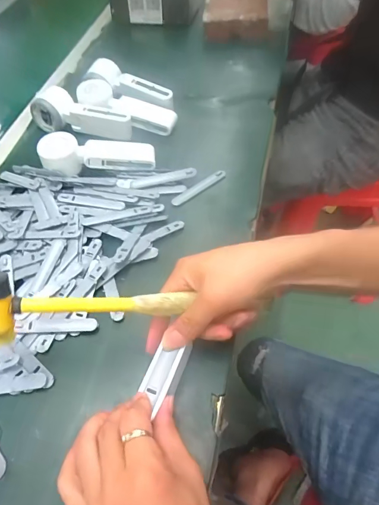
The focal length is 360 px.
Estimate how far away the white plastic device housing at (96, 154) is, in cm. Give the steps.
Endpoints: (36, 149), (154, 167)
Physical span ≈ 17.2 cm
Span in the image = √((154 − 36)² + (167 − 149)²) = 119 px
Distance = focal length × physical span ÷ span in the image = 360 × 17.2 ÷ 119 = 52.0 cm
